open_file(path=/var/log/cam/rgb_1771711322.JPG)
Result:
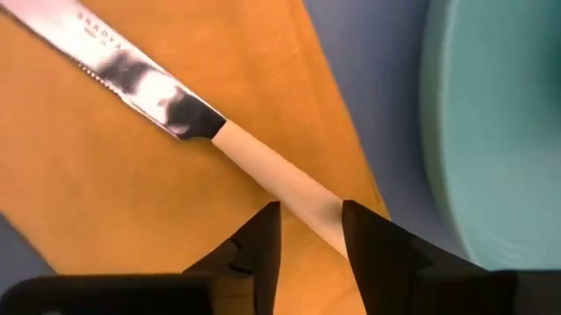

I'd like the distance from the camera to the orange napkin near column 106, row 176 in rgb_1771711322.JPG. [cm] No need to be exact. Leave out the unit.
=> 9
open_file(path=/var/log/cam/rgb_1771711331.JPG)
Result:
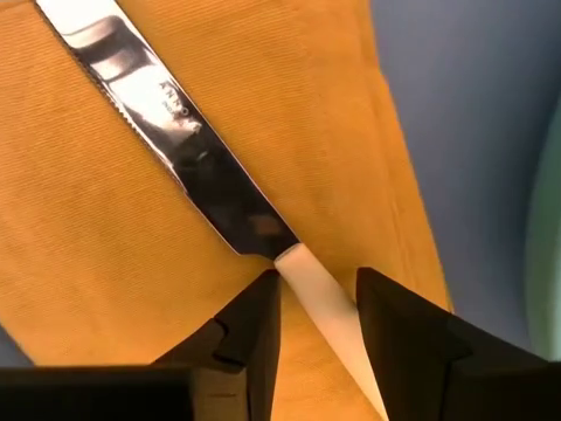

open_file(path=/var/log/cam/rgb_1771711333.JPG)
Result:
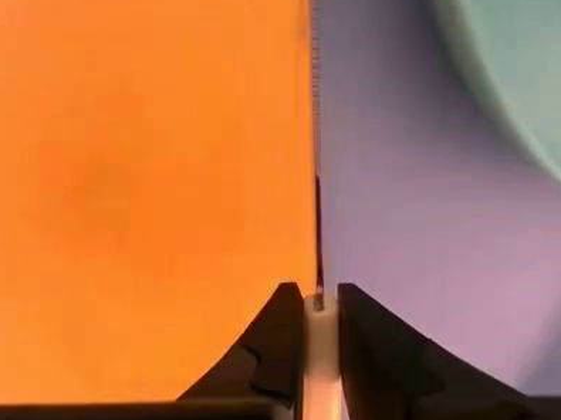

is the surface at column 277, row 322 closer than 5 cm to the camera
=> no
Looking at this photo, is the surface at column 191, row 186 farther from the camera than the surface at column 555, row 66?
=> no
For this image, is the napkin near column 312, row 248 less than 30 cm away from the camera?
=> yes
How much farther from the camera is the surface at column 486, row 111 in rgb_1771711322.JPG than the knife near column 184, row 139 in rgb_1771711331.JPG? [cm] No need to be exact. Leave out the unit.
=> 3
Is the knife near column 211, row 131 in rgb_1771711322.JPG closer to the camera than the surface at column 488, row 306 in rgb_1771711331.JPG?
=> yes
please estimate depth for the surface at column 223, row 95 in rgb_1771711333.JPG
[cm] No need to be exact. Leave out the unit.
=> 14
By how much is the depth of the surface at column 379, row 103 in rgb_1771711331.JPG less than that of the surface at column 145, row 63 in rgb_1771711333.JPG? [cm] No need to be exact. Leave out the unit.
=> 3
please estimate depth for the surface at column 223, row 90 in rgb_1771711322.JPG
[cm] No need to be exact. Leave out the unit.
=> 10
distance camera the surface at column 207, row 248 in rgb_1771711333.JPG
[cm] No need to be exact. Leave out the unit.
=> 14
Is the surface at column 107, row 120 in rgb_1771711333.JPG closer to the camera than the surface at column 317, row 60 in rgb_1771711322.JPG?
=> no
